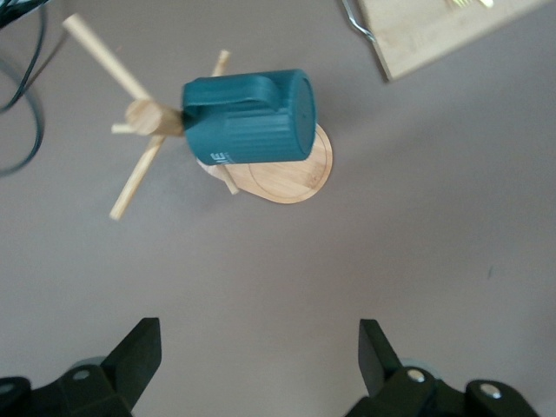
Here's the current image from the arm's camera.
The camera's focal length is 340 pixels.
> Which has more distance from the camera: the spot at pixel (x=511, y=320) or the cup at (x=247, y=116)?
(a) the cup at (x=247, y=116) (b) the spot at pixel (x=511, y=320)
b
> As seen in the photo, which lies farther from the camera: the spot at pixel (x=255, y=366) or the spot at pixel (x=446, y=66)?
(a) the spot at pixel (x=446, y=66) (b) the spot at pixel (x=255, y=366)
b
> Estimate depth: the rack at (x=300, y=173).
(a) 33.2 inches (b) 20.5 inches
b
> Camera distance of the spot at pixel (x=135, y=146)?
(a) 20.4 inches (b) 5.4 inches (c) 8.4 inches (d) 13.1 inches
a
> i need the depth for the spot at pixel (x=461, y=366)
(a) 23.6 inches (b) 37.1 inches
a
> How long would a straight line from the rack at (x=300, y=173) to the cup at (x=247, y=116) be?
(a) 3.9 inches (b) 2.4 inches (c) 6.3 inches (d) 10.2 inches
d
